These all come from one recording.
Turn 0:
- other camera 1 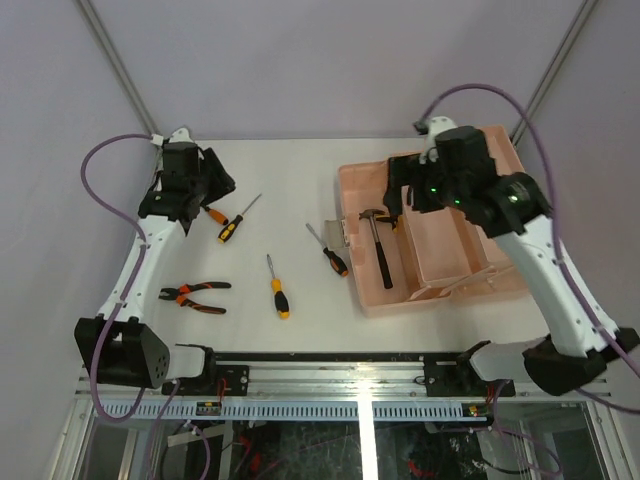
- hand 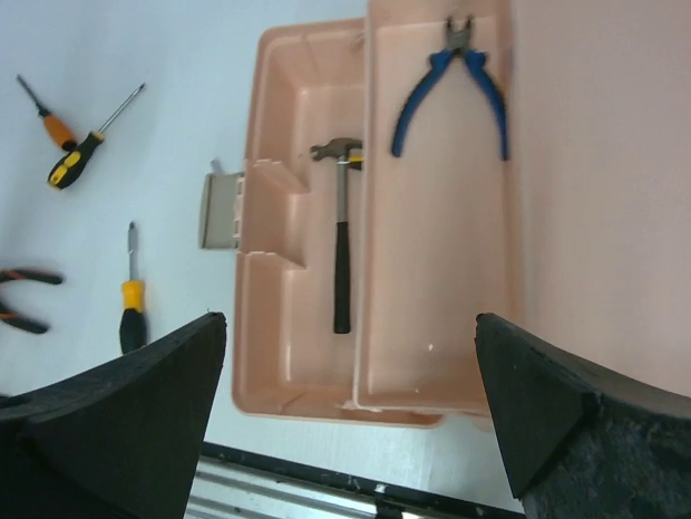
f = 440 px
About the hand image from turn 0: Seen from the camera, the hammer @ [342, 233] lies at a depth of 53.2 centimeters.
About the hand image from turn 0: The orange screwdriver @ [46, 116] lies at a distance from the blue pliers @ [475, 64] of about 62.0 centimeters.
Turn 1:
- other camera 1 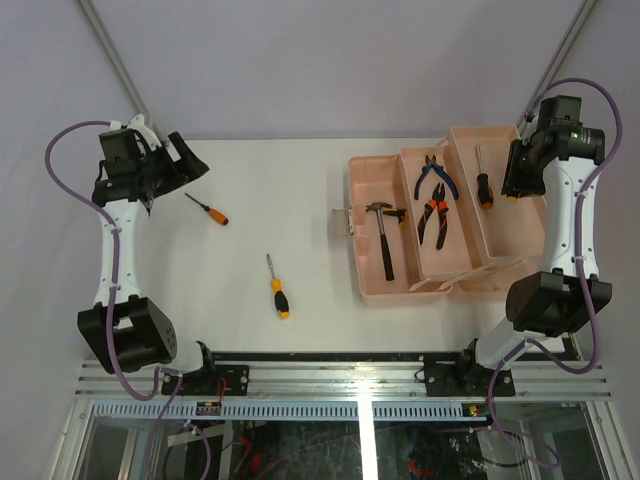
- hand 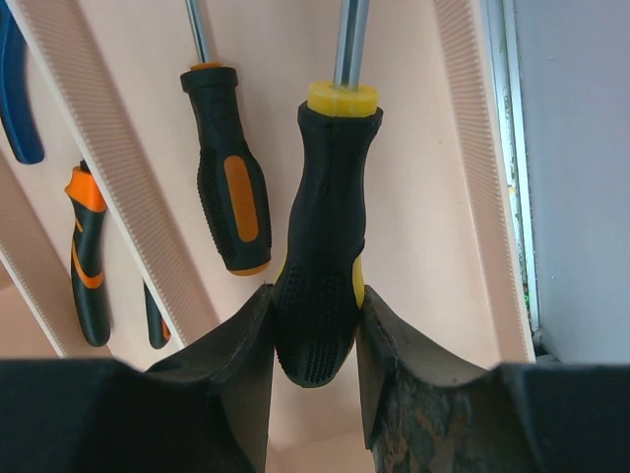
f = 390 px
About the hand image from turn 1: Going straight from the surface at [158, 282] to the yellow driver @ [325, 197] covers 10.7 centimeters.
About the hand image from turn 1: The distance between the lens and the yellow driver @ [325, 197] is 10.6 centimeters.
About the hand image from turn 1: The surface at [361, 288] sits 12.5 centimeters from the camera.
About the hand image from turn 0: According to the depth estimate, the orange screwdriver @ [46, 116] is 65.2 centimeters from the camera.
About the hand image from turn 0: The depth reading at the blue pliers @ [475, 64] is 40.0 centimeters.
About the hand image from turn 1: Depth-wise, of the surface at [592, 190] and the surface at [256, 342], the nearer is the surface at [256, 342].
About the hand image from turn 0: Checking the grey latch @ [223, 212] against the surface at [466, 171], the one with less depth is the surface at [466, 171].
